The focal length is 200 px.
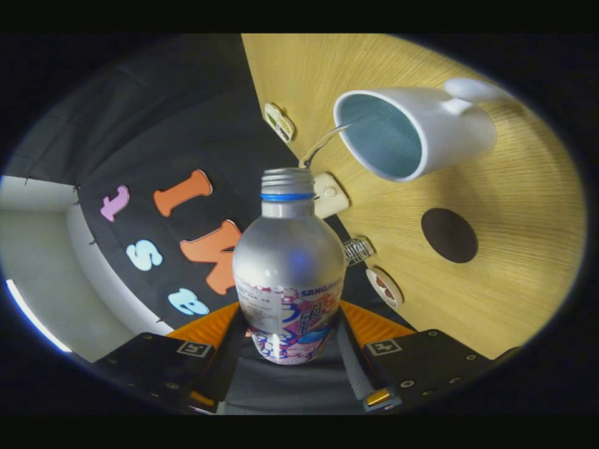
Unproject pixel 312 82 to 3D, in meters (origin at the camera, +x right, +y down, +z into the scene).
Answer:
(0.026, -0.249, 0.238)

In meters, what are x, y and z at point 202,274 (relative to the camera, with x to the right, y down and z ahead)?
(-0.432, 0.253, 0.816)

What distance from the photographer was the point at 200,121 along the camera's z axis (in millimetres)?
681

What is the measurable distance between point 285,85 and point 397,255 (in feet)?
1.467

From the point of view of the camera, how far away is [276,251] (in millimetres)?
92

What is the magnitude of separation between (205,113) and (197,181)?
346 millimetres

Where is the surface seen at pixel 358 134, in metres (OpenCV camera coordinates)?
(0.044, -0.075, 0.130)

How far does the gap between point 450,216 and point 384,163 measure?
13.0 cm

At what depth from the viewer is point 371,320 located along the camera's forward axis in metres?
0.106

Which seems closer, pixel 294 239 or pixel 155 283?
pixel 294 239

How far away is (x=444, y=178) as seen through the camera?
6.31 inches

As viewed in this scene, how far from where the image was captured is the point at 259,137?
738 mm

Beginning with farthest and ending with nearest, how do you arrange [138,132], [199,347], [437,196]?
[138,132] → [437,196] → [199,347]

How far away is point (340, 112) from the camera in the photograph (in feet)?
0.391

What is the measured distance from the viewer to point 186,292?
32.47 inches

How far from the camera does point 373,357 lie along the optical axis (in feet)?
0.206

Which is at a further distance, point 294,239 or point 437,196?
point 437,196

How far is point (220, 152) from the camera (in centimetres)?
73.1

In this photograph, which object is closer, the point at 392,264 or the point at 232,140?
the point at 392,264

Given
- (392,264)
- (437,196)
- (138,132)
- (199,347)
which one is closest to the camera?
(199,347)

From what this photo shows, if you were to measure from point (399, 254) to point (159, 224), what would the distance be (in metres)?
0.900

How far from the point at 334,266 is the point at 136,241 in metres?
1.022

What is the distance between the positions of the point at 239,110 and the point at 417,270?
0.869 meters
